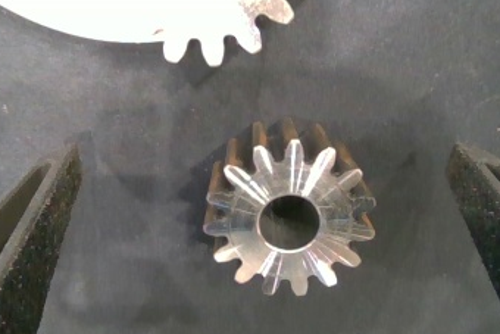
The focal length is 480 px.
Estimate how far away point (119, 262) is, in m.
0.152
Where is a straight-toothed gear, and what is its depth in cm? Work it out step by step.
Location: (287, 221)
Endpoints: (208, 203), (367, 211)
Apparent size = √((367 - 208)² + (211 - 203)²) = 159 px
Physical size ≈ 3.9 cm
Depth = focal length × physical size / apparent size = 480 × 3.9 / 159 = 11.8 cm
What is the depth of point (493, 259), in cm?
10.4
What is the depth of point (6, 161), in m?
0.143
